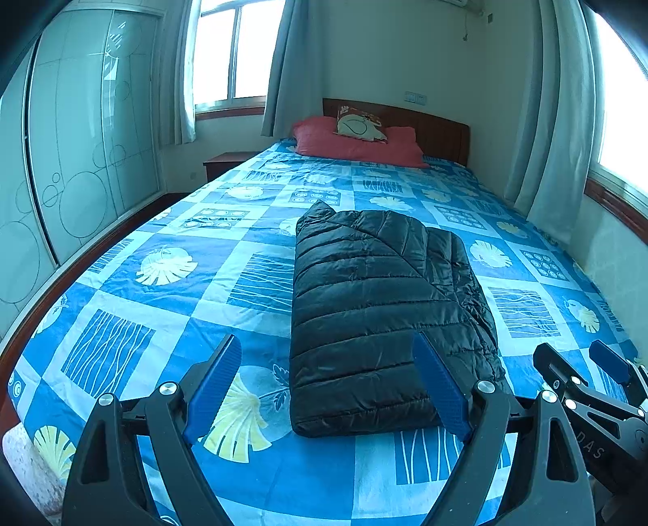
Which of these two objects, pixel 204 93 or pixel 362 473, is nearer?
pixel 362 473

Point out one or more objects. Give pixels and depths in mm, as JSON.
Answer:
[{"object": "patterned cushion", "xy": [361, 124], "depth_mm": 1352}, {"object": "nightstand", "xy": [227, 162], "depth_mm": 1570}, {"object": "wooden headboard", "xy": [438, 130], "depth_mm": 1522}, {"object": "red pillow", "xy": [357, 146], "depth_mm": 1340}, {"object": "blue patterned bedspread", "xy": [170, 291], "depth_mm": 351}, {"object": "black quilted puffer jacket", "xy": [381, 308], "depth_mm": 260}]

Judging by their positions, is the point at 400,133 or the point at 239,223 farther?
the point at 400,133

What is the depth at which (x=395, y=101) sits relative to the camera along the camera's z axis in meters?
1.509

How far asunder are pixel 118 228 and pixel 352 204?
2082 mm

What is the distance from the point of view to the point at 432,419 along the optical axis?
20.0 cm

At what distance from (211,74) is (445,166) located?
214.7 centimetres

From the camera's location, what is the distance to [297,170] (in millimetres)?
1030

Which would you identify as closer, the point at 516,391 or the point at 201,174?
the point at 516,391

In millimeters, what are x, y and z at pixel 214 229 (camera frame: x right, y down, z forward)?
(-267, -96, 531)

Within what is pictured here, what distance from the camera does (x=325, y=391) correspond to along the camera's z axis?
0.692ft

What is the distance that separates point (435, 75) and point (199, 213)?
192.9cm

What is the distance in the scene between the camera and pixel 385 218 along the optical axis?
39.1 cm

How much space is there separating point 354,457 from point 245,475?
0.367ft

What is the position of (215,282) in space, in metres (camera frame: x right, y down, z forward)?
(-0.188, 0.019, 0.384)

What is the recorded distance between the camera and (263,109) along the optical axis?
1630 millimetres

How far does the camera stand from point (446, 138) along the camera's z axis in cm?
154.0

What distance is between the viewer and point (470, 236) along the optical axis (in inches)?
24.69
